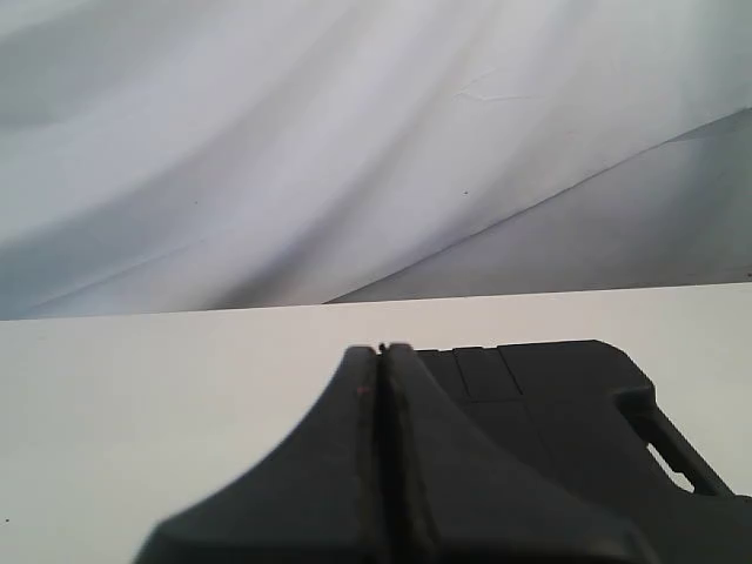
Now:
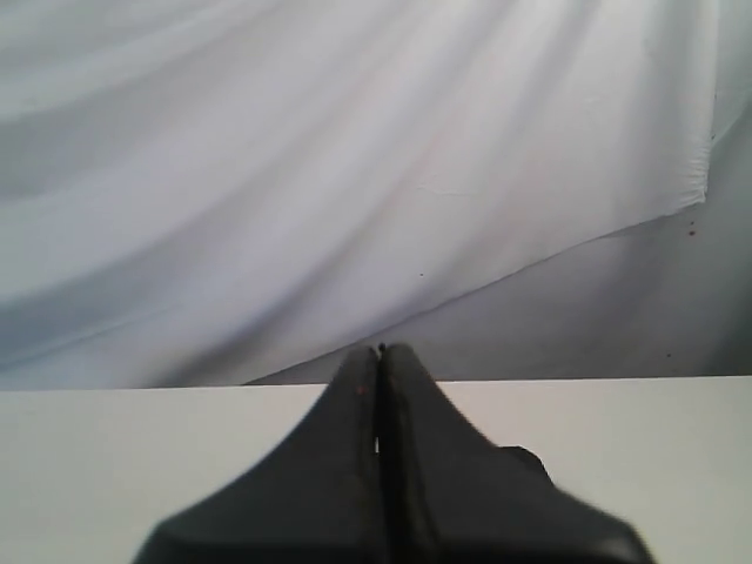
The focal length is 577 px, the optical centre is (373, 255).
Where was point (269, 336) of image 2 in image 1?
[303, 268]
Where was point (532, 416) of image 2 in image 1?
[606, 322]
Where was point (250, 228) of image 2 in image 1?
[276, 147]
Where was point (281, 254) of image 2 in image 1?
[311, 175]
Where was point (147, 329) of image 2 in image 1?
[174, 264]
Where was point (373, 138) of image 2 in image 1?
[406, 35]
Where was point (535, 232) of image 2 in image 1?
[594, 138]
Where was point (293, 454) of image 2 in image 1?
on the gripper
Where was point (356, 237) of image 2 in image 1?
[392, 153]
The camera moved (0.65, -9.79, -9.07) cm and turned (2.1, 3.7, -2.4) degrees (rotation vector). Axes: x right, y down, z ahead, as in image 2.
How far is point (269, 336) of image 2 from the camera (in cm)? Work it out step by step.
In image 1: (303, 268)
Lens distortion: small
With the camera's turn undone = (303, 268) rotated by (-2.1, -3.7, 2.4) degrees = (264, 286)
Parallax in y = 286 - 336 = -50 px
Pixels from centre = 286 - 255 = 31 px
Depth = (focal length × move down - pixels from centre × move ahead) / parallax = (577 × (-9.79) - 31 × (-9.07)) / (-50) = (-5648.83 - (-281.17)) / (-50) = -5367.66 / (-50) = 107.4 cm
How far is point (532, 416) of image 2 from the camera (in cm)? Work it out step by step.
In image 1: (606, 322)
Lens distortion: small
With the camera's turn undone = (606, 322) rotated by (-2.1, -3.7, 2.4) degrees = (561, 350)
Parallax in y = 350 - 416 = -66 px
Pixels from centre = 350 - 255 = 95 px
Depth = (focal length × move down - pixels from centre × move ahead) / parallax = (577 × (-9.79) - 95 × (-9.07)) / (-66) = (-5648.83 - (-861.65)) / (-66) = -4787.18 / (-66) = 72.5 cm
